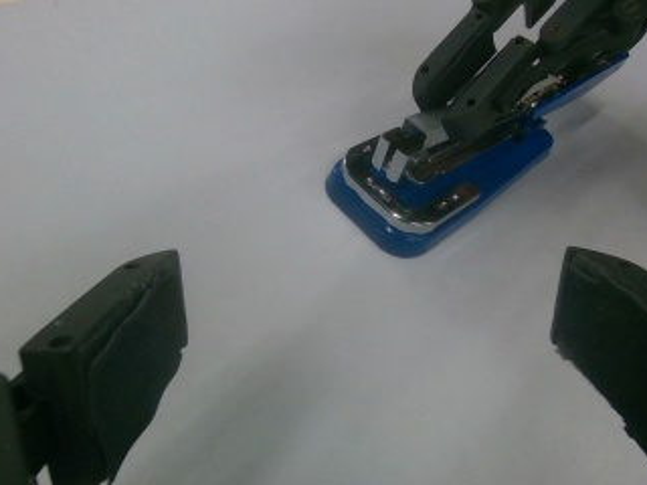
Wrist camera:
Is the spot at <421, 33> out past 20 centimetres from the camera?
Yes

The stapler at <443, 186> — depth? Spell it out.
Nineteen centimetres

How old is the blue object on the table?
Can't tell from the photo

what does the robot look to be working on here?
Probably reaching for or handling a stapler

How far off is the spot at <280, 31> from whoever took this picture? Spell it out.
Twenty-nine centimetres

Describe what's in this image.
An open blue and black stapler lies on a plain whitish surface, with two dark gripper fingers at the lower left and right edges.

